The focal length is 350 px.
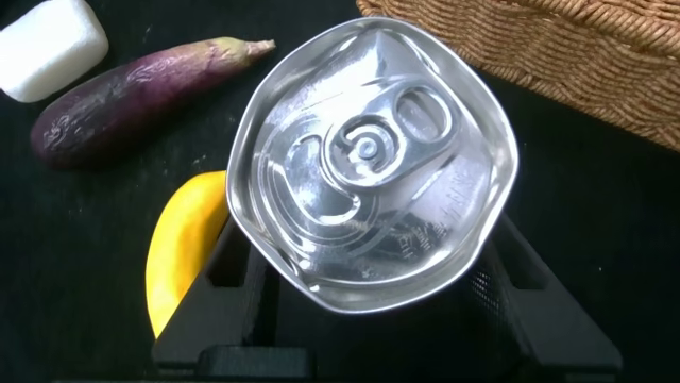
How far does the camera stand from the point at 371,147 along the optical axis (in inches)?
3.55

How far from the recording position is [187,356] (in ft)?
0.241

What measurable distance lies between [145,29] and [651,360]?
0.390 m

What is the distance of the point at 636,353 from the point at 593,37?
15.4cm

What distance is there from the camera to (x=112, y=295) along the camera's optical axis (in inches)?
8.88

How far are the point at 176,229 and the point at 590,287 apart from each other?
0.228 m

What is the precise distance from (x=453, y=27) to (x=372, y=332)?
18.2 cm

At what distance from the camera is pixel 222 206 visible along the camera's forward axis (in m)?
0.208

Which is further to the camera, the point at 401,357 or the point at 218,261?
the point at 401,357

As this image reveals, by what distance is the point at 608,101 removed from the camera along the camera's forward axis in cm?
18.4

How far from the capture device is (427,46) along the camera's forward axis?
0.098 metres

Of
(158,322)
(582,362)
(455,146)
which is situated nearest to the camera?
(582,362)

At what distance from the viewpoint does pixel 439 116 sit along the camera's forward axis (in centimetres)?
9.3

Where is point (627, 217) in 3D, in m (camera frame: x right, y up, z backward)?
(0.157, -0.012, -0.184)

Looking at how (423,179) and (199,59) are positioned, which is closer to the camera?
(423,179)

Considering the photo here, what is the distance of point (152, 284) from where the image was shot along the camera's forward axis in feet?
0.617

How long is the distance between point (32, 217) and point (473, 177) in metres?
0.305

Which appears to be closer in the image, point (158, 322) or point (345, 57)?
point (345, 57)

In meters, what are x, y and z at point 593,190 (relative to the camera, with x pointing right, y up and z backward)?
(0.142, 0.002, -0.190)

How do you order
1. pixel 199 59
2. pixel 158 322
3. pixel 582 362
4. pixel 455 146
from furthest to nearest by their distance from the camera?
pixel 199 59, pixel 158 322, pixel 455 146, pixel 582 362

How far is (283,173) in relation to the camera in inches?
3.73

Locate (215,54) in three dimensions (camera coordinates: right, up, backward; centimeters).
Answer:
(-8.1, 9.3, -22.7)

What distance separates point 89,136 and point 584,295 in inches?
12.06
